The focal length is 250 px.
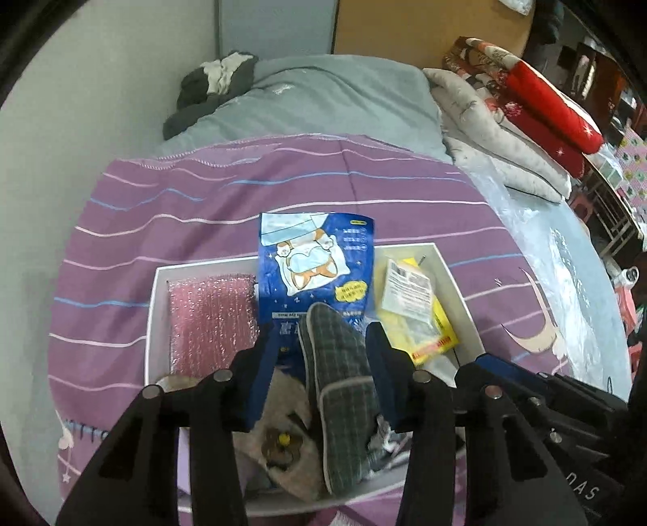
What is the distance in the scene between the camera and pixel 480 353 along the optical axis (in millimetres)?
172

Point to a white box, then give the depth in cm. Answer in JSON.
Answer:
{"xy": [445, 287], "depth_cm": 21.6}

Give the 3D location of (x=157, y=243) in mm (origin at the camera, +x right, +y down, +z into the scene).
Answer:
(-151, -22, 195)

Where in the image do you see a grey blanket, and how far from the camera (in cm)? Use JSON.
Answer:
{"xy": [324, 101], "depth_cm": 45.0}

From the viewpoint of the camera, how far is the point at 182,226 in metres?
0.209

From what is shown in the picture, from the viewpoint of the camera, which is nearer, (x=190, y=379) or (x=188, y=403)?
(x=188, y=403)

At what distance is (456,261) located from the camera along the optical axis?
0.251 m

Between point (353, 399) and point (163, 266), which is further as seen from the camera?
point (163, 266)

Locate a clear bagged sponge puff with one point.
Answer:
(407, 293)

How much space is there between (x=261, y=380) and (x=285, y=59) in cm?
83.5

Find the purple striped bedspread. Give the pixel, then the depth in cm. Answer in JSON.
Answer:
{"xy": [202, 202], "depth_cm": 22.9}

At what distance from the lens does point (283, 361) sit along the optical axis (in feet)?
0.603

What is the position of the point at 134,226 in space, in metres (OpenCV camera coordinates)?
(-0.198, -0.044, 0.209)

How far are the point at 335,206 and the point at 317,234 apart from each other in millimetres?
58

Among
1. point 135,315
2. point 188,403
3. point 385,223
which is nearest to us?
point 188,403

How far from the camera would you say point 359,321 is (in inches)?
7.45

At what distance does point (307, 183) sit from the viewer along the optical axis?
257 mm

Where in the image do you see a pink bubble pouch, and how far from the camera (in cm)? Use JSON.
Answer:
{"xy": [212, 320], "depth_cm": 18.2}

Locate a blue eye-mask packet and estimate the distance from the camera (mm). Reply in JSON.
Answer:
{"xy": [316, 263], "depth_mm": 203}

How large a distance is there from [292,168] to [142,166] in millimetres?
215

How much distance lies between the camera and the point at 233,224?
0.232 m

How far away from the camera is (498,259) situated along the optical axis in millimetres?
249

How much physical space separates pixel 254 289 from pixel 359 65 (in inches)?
27.90
